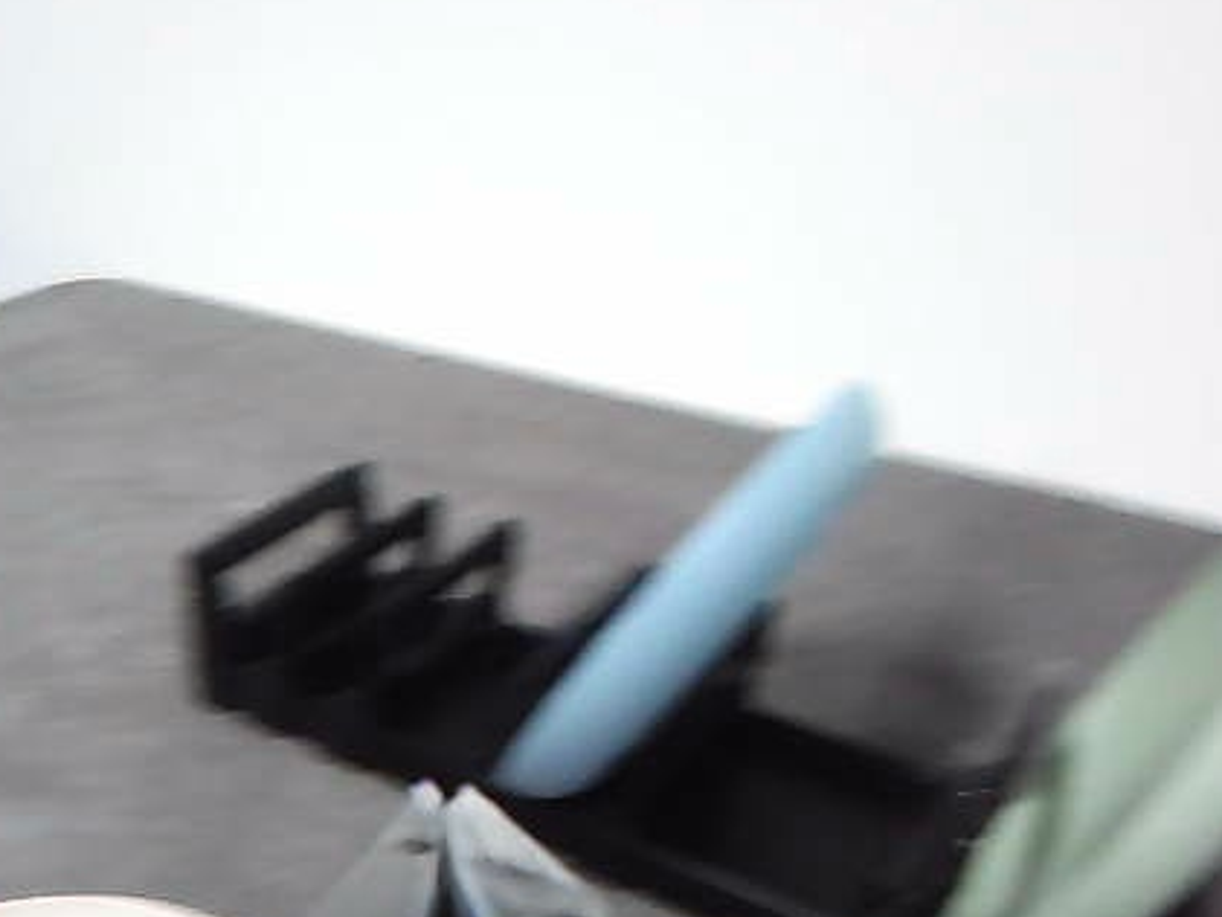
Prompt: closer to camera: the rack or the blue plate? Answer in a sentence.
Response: Of the rack and the blue plate, the shallower in depth is the blue plate.

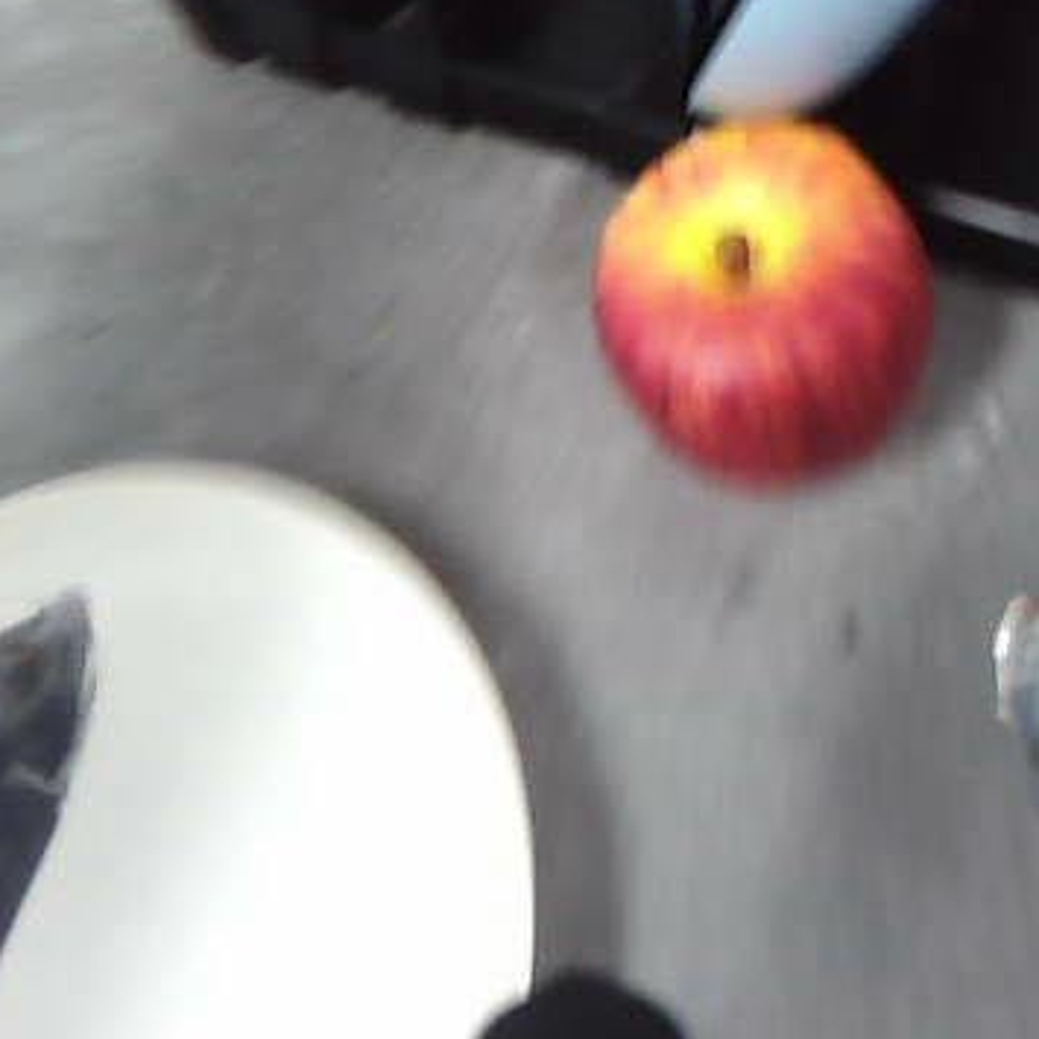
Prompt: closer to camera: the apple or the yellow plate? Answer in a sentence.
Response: Of the apple and the yellow plate, the shallower in depth is the apple.

